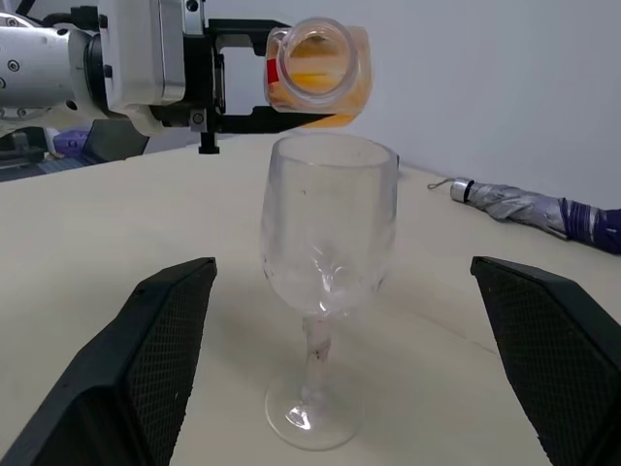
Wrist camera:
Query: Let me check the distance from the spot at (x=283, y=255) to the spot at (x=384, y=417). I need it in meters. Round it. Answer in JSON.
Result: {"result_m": 0.14}
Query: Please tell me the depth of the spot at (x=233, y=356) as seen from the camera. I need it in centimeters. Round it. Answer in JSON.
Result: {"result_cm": 29}
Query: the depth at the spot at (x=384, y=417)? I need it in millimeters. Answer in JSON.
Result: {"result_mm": 249}
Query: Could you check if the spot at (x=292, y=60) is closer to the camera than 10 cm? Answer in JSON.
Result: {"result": false}
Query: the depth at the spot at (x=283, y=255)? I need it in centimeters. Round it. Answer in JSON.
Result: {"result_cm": 18}
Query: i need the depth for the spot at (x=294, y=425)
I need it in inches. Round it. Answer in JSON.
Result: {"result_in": 9}
